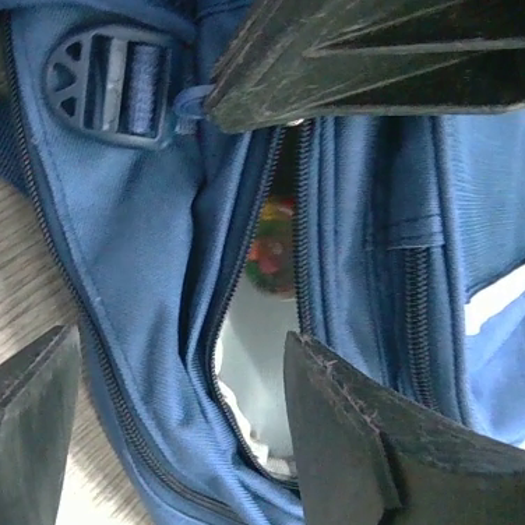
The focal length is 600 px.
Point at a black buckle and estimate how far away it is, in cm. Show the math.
Pixel: (113, 63)
Endpoints: (46, 75), (169, 91)
Size in the image = sqrt((169 - 46)^2 + (91 - 75)^2) = 124 px
Real size: about 3.6 cm
Depth = focal length * real size / size in the image = 600 * 3.6 / 124 = 17.4 cm
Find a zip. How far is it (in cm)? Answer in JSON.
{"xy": [134, 439], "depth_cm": 19.6}
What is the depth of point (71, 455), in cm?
23.2
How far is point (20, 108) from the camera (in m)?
0.172
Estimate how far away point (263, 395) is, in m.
0.233
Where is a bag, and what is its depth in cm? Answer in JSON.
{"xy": [405, 215], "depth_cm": 19.8}
